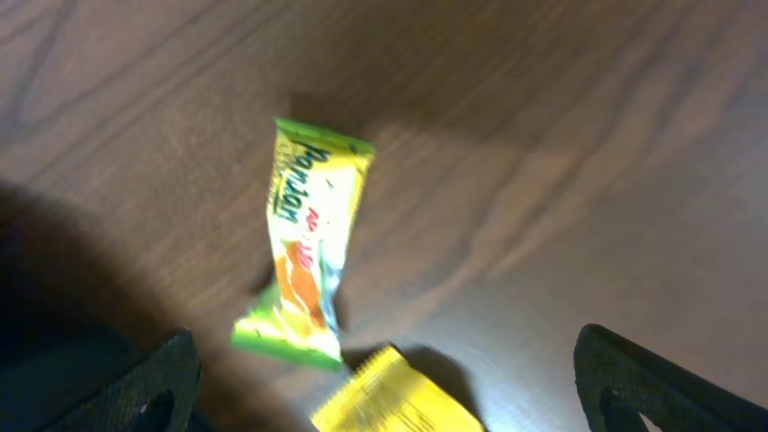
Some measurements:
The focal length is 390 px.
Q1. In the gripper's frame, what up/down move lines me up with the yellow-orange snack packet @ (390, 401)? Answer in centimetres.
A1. Shift 9.3 cm down.

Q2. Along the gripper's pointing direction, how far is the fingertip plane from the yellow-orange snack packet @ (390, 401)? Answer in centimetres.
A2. Roughly 6.4 cm ahead of the tips.

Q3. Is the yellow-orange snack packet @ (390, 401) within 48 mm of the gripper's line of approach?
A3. no

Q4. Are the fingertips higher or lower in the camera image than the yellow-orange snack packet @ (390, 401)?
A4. The fingertips are higher in the camera image.

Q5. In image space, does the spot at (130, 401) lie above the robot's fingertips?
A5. No.

